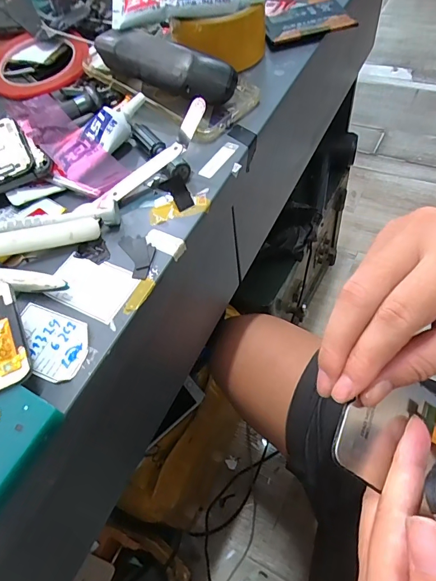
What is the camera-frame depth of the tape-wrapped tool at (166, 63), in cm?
36.0
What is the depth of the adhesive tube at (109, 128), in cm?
33.4
